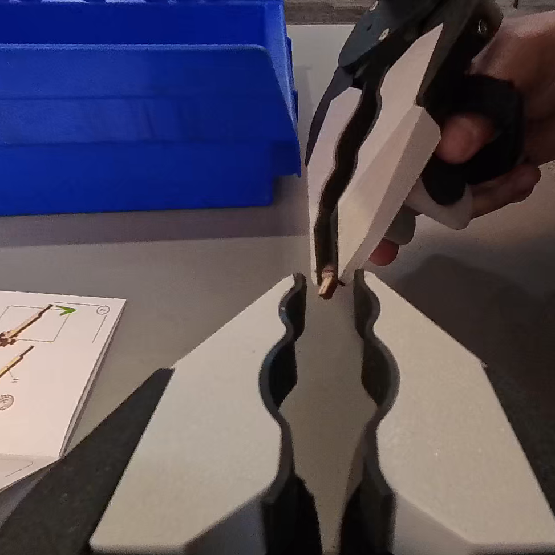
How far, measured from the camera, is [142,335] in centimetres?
24.6

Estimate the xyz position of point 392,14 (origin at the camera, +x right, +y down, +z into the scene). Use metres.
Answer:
(0.052, -0.112, 0.209)

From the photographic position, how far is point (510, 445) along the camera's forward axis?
7.1 cm

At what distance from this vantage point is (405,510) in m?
0.063

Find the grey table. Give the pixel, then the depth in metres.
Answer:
(203, 253), 0.284 metres

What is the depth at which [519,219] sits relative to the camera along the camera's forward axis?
0.289m

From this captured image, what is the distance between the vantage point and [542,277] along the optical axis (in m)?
0.256

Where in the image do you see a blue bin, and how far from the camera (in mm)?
(37,87), 244 mm

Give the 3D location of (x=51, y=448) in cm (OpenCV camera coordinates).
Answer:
(-9.5, 7.5, 20.5)

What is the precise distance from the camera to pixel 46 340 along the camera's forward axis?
0.244 metres

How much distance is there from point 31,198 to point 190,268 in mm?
107

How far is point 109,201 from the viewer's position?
0.304 metres

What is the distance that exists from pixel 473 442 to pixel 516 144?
0.154m

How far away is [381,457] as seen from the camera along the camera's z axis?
7.2cm
